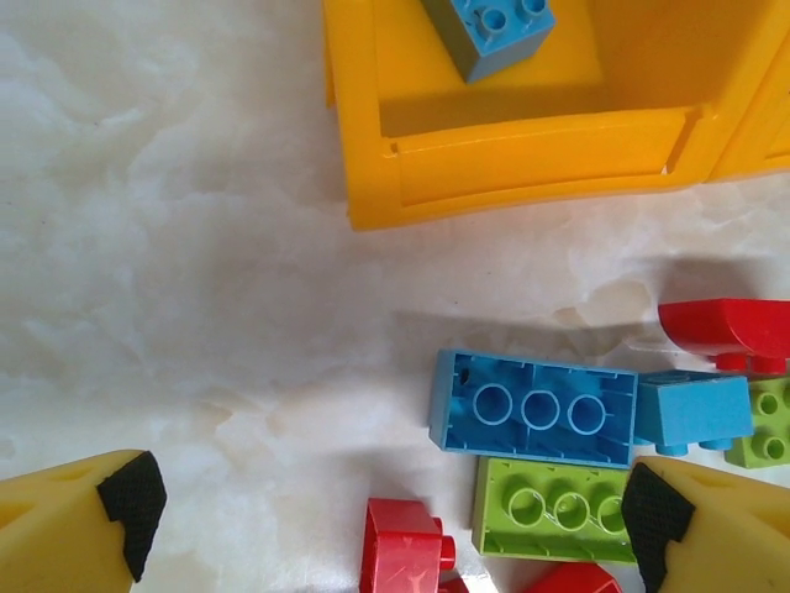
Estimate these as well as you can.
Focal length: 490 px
If this photo were flipped horizontally, which side of the blue brick at (498,407) would the lime green lego at (767,450) appear on, right or left?
=> left
Should a gripper that must stay clear of the lime green lego at (767,450) avoid moving right from the blue brick at (498,407), as seen by the camera?
=> yes
